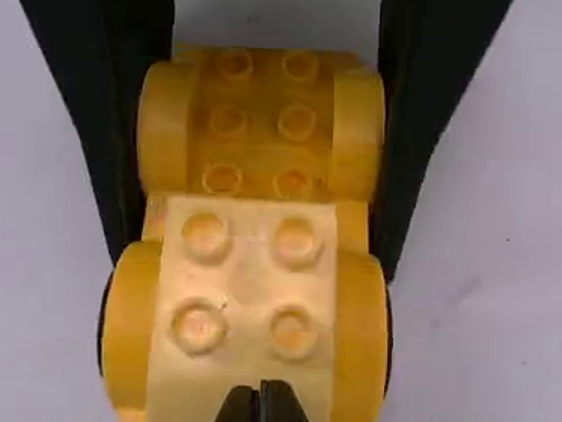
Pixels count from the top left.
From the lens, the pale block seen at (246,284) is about 10.4 centimeters away.
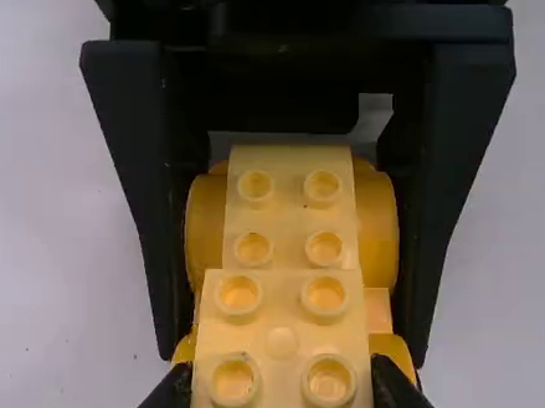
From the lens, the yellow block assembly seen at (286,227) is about 11.3 centimeters away.
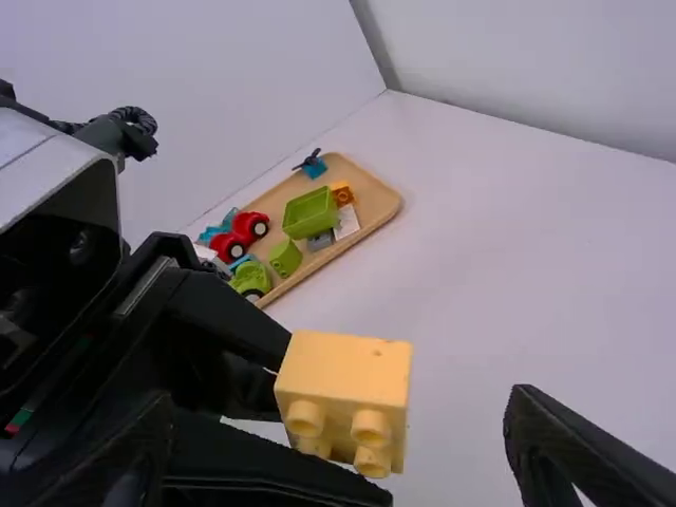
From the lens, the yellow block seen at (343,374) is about 10.3 centimeters away.
